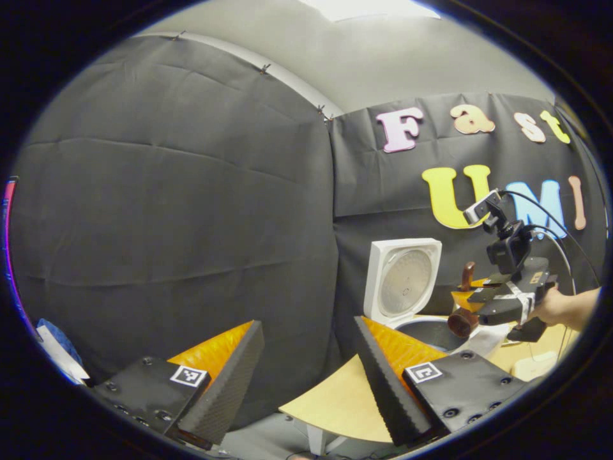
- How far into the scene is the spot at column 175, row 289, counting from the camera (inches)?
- 18.6 inches
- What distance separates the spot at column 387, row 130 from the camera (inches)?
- 41.7 inches
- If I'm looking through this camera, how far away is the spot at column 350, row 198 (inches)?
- 45.2 inches
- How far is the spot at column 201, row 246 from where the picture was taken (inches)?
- 21.9 inches
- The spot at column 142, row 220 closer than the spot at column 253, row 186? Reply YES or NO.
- YES
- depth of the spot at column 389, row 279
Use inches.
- 19.0 inches
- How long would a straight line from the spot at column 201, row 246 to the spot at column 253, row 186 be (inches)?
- 13.0 inches
